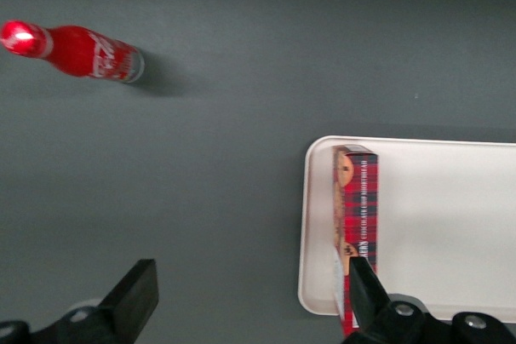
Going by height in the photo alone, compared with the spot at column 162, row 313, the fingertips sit higher.
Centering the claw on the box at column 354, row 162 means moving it 100 mm to the right and 10 mm up.
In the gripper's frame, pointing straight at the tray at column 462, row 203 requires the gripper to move down.
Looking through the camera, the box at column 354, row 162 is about 361 mm away.
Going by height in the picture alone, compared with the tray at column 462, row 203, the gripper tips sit lower.
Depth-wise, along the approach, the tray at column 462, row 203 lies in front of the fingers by 292 mm.
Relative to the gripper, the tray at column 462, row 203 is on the right.
